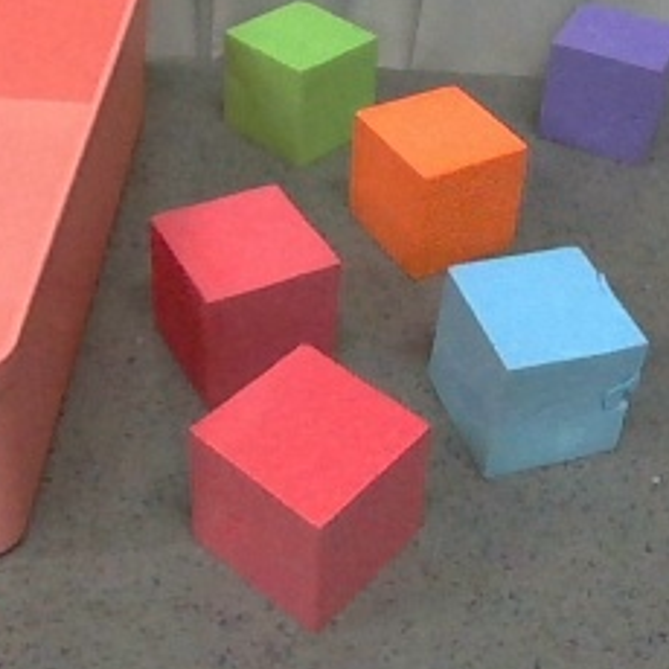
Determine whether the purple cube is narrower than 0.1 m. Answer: yes
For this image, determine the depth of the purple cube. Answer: 0.628 m
